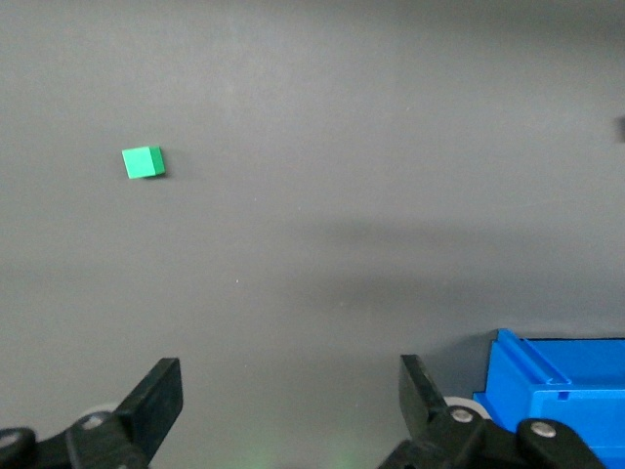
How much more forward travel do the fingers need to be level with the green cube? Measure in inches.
13.2 inches

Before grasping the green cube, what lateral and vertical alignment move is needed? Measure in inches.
left by 8.3 inches; up by 5.2 inches

